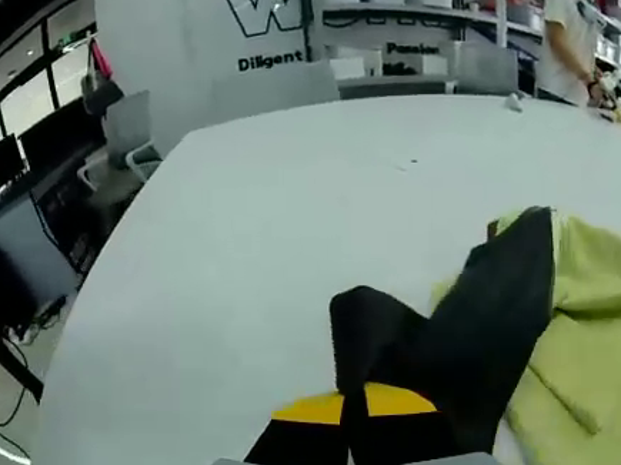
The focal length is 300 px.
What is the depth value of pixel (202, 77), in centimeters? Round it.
Depth: 213 cm.

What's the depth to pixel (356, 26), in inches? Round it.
Approximately 86 in.

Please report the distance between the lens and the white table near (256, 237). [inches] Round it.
13 in.

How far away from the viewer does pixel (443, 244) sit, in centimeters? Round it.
It's roughly 27 cm from the lens.

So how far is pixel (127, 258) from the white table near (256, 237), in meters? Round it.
I get 0.18 m.

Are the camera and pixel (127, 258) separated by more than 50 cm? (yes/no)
no

